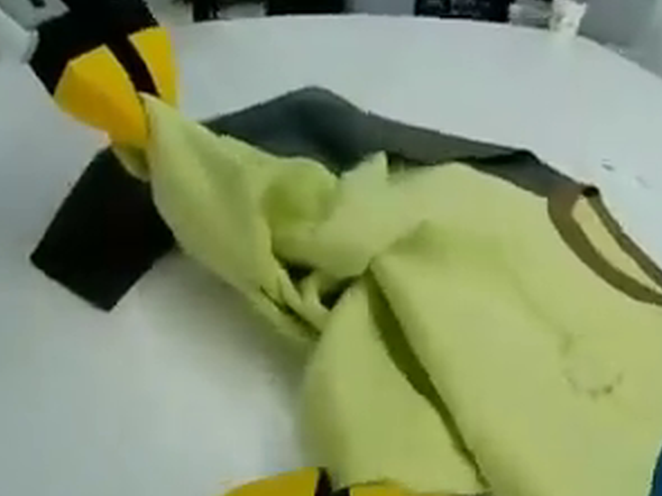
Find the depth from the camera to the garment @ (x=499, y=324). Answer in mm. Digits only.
151
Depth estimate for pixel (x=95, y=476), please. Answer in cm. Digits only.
13.7
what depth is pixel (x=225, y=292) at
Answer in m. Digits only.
0.211
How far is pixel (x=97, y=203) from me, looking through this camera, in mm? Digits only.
248
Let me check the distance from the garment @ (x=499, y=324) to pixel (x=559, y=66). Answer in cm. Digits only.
60.9
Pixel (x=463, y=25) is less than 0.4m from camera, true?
no
